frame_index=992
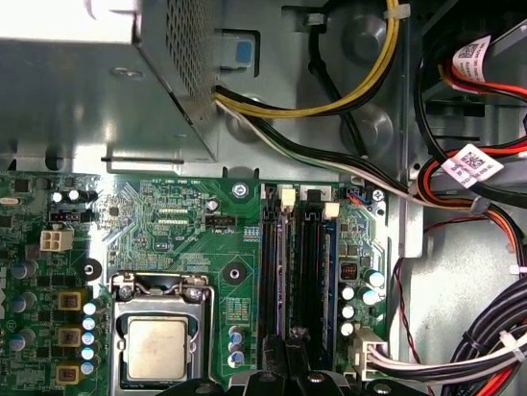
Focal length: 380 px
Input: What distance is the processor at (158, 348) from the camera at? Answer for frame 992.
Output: 0.191 metres.
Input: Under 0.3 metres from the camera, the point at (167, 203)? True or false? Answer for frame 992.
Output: True.
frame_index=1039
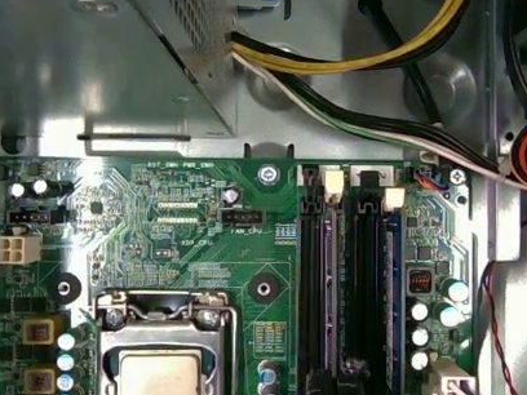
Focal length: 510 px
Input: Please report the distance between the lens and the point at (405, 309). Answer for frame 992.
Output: 0.217 metres.
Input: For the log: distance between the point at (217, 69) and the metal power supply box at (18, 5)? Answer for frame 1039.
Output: 0.083 metres.
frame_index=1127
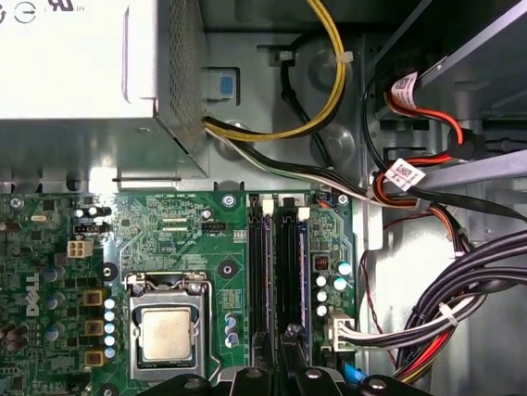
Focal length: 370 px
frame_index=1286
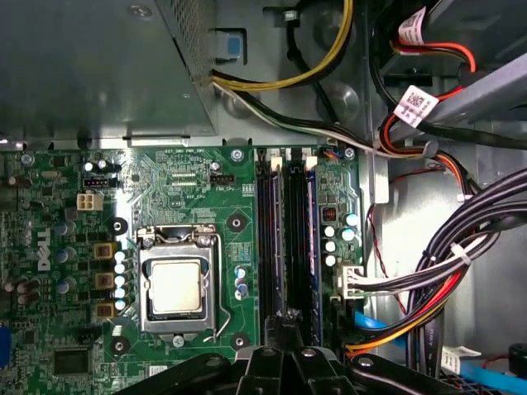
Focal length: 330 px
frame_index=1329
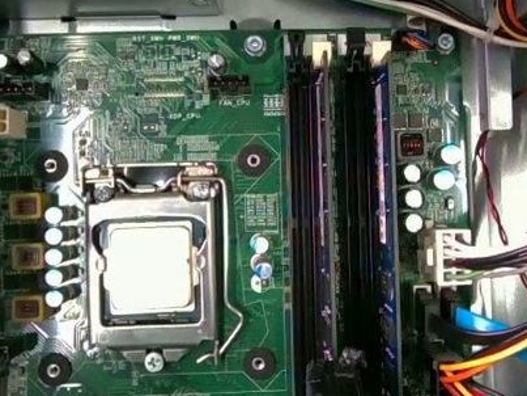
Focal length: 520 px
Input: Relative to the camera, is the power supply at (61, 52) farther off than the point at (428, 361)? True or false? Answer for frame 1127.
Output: False.
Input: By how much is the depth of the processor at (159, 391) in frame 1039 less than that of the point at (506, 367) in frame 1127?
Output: 0.068 metres.
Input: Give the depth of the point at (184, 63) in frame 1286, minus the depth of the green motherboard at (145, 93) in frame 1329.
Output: -0.083 metres.
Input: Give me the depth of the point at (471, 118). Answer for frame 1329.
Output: 0.202 metres.
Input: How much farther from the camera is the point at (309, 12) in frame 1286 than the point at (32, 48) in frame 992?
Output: 0.171 metres.
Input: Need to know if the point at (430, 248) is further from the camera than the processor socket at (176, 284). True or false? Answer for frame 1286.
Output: False.
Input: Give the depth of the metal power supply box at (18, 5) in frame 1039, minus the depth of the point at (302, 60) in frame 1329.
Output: -0.123 metres.
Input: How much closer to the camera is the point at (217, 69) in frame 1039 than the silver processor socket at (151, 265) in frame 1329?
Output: 0.043 metres.
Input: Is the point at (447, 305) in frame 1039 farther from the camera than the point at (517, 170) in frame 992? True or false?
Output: True.
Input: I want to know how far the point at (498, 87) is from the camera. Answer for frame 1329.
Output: 0.198 metres.
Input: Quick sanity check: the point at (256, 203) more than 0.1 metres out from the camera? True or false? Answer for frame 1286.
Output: True.
